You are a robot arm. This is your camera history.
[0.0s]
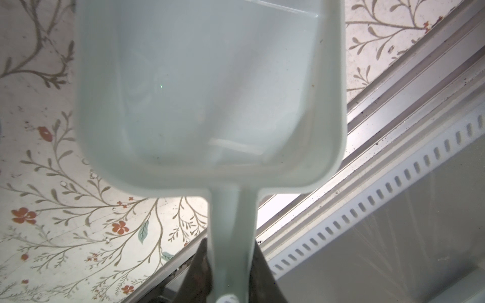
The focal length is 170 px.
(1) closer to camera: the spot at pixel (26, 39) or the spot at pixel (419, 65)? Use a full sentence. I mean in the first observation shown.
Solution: The spot at pixel (26, 39) and the spot at pixel (419, 65) differ in depth, and the closer of them is the spot at pixel (26, 39).
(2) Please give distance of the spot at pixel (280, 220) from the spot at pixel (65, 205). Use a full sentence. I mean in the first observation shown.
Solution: distance from the spot at pixel (280, 220) to the spot at pixel (65, 205) is roughly 20.9 cm
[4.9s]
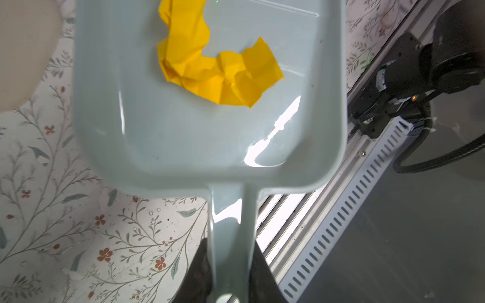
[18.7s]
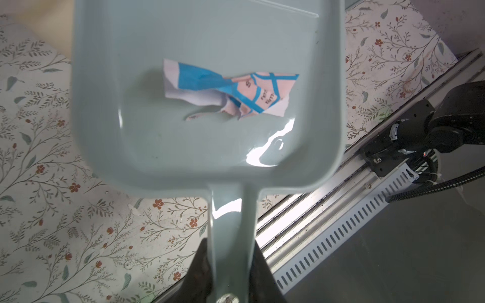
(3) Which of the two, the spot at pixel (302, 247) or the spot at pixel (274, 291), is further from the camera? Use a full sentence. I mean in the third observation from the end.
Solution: Ranking the spot at pixel (302, 247) and the spot at pixel (274, 291) by depth, the farther comes out as the spot at pixel (302, 247).
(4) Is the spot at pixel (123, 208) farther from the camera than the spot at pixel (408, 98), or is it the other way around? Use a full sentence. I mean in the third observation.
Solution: Given the spot at pixel (123, 208) and the spot at pixel (408, 98), the farther one from the lens is the spot at pixel (408, 98).
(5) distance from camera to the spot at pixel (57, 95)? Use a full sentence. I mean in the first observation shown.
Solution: The photo places the spot at pixel (57, 95) at a depth of 11.8 cm.
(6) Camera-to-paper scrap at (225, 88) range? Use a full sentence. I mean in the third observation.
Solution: The camera is separated from the paper scrap at (225, 88) by 8.9 cm.
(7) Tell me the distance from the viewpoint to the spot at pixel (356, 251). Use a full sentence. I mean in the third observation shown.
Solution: The spot at pixel (356, 251) sits 34.1 cm from the camera.
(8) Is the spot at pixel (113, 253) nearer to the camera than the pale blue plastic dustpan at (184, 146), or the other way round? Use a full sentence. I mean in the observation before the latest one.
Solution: Between the pale blue plastic dustpan at (184, 146) and the spot at pixel (113, 253), the one more in the foreground is the pale blue plastic dustpan at (184, 146).
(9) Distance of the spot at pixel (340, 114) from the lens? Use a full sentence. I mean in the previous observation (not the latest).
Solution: Along the camera's viewing axis, the spot at pixel (340, 114) is 8.4 cm out.
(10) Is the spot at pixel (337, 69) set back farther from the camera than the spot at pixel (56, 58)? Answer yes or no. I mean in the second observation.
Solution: No.
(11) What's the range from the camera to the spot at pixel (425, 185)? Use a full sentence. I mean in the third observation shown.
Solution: The range from the camera to the spot at pixel (425, 185) is 35.1 cm.
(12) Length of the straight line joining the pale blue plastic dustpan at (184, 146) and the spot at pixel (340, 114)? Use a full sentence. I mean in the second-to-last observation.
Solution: The distance from the pale blue plastic dustpan at (184, 146) to the spot at pixel (340, 114) is 8.0 cm.
